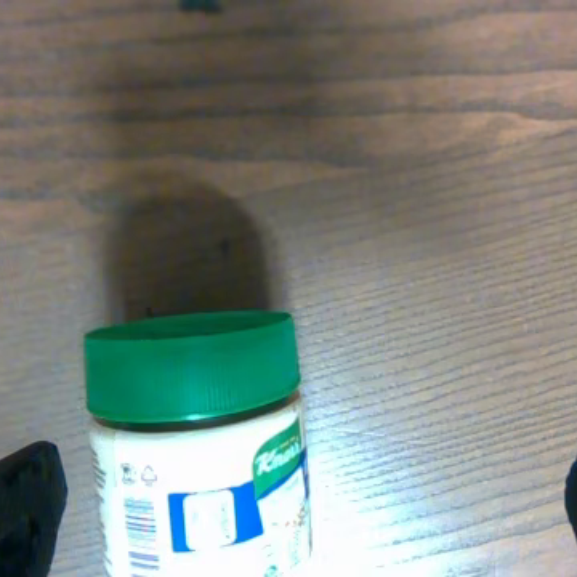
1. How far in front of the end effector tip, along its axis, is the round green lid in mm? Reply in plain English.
Estimated 43 millimeters.
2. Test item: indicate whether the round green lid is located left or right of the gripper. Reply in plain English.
The answer is left.
